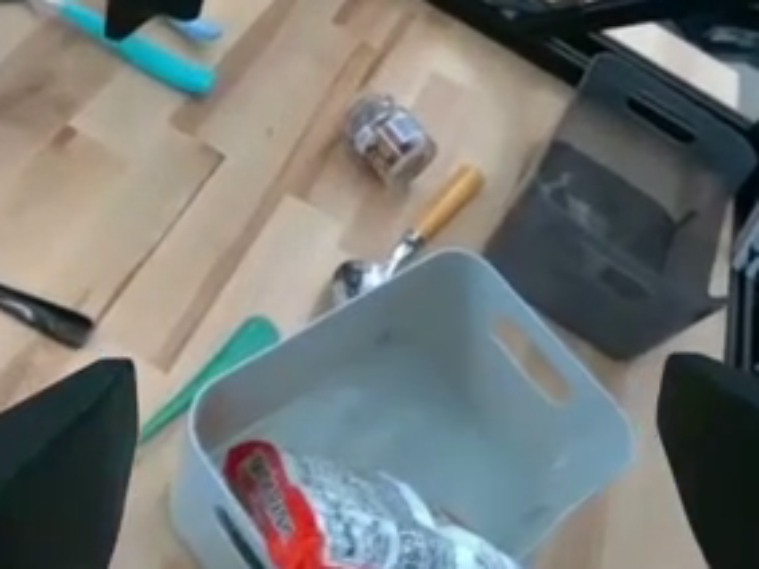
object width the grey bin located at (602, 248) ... 139mm
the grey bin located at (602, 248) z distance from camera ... 513mm
